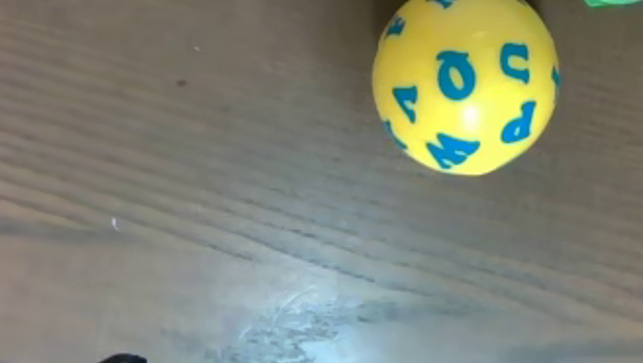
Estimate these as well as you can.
**Question:** Identify the one closer to the camera: point (x=242, y=303) or point (x=434, y=124). Reply in plain English.
**Answer:** Point (x=434, y=124).

**Question:** Let me know the depth of point (x=373, y=104). Reply in plain English.
**Answer:** Approximately 255 millimeters.

**Question:** distance camera point (x=195, y=14)
Reply in plain English.
**Answer:** Roughly 261 millimeters from the viewpoint.

